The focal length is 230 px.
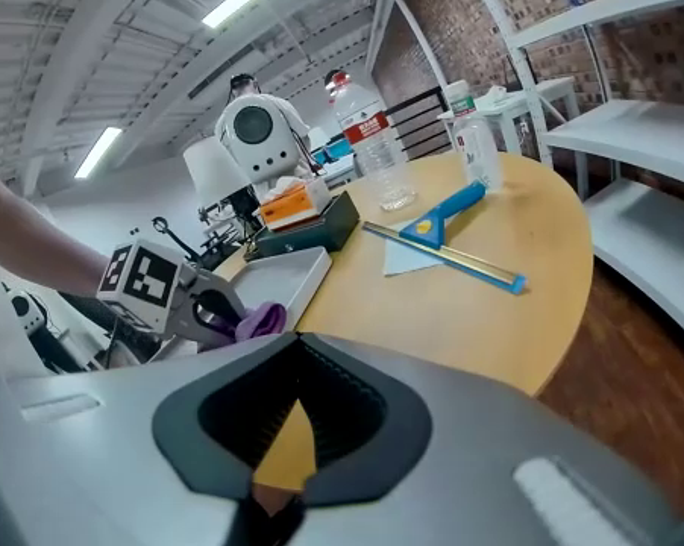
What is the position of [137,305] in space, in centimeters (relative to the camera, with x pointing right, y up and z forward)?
(-18.5, -4.0, 16.5)

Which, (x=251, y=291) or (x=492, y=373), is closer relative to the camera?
(x=492, y=373)

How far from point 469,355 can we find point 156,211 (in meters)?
4.226

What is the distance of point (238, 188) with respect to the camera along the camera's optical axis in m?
0.479

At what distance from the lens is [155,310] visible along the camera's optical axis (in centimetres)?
18.1

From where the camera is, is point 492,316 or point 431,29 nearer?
point 492,316

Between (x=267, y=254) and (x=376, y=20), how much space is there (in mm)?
3749

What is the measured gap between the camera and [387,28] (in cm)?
204.4

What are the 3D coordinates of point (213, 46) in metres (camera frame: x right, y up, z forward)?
(-1.343, 2.430, 1.468)

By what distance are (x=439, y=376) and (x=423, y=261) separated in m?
0.219

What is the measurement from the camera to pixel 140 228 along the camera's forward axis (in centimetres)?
264.4

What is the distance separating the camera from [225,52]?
1.541 metres

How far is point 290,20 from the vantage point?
164.5 centimetres

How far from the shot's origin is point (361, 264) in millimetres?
343

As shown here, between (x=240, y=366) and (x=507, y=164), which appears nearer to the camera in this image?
(x=240, y=366)

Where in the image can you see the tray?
(284, 275)

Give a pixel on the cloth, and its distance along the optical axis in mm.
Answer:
(263, 320), 272 mm

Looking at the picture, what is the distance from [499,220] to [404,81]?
3730 millimetres

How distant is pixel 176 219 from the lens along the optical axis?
10.405ft
